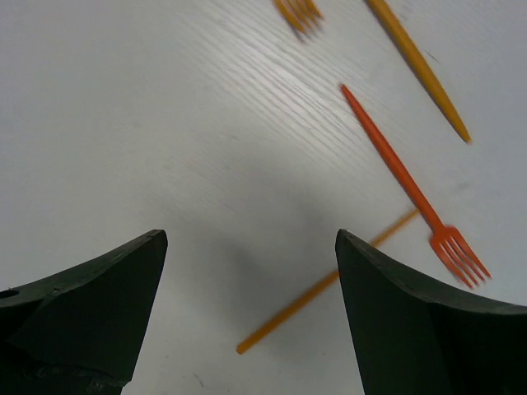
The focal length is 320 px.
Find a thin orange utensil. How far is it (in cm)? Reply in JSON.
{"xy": [449, 244], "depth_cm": 24.5}
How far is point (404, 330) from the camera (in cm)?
7.9
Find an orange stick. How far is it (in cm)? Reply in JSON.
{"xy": [284, 314], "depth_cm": 26.8}
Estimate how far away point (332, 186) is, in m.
0.25
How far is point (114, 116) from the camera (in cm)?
25.0
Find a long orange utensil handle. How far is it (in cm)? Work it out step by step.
Location: (377, 139)
Edges: (341, 87), (439, 227)
Size in pixels = √((439 - 341)² + (227 - 87)²) = 171 px
True size ≈ 12.8 cm
Distance from the camera = focal length · true size / size in pixels = 320 · 12.8 / 171 = 24.0 cm
